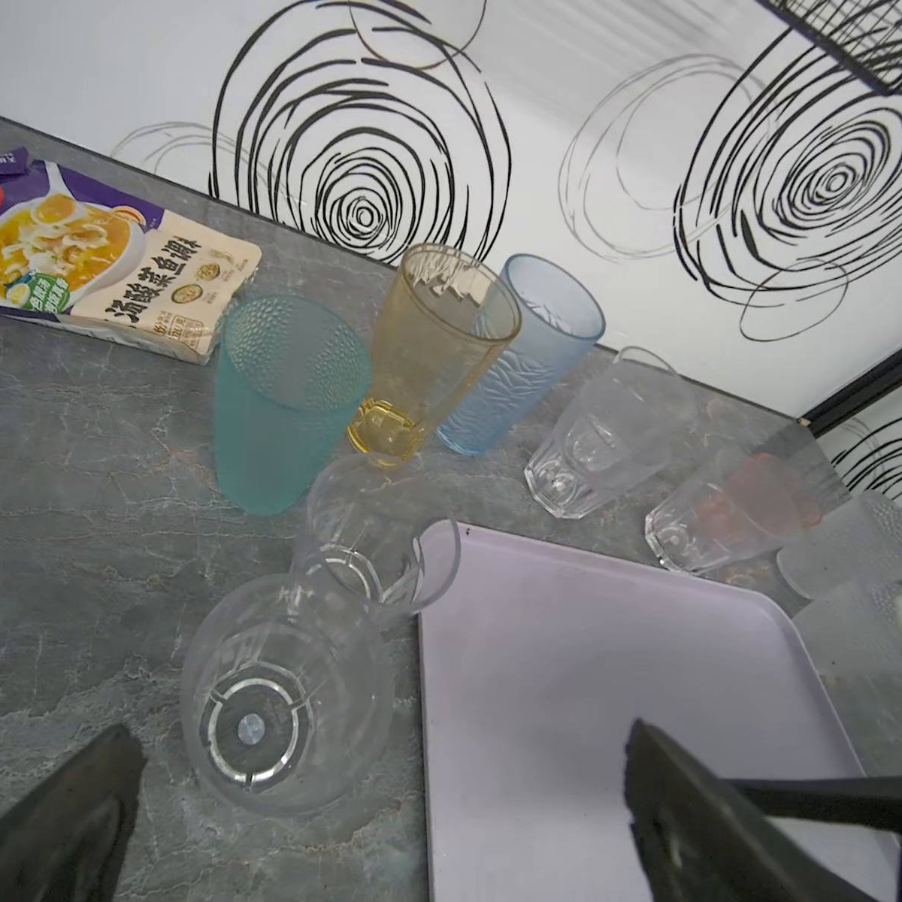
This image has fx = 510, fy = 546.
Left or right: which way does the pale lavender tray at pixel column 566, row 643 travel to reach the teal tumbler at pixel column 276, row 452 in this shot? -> Left.
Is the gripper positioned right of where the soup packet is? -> Yes.
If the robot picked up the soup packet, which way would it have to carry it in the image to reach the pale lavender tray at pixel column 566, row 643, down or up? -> Down.
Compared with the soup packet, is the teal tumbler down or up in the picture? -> Down.
